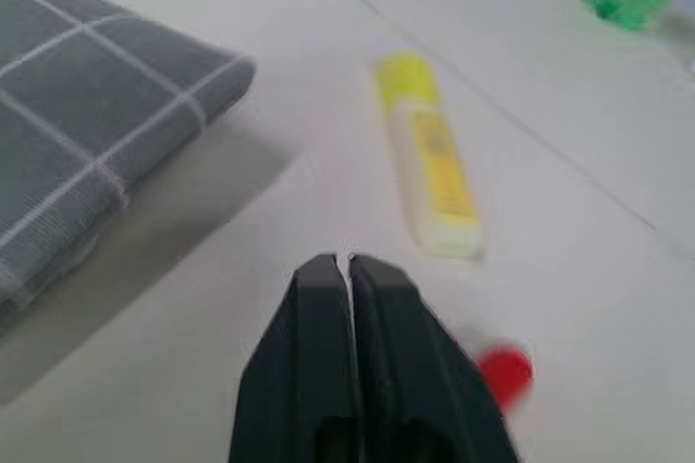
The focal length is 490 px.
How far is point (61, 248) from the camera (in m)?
0.124
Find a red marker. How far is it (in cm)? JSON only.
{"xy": [505, 372], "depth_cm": 14.3}
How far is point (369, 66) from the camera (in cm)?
25.4
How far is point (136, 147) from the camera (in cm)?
14.3
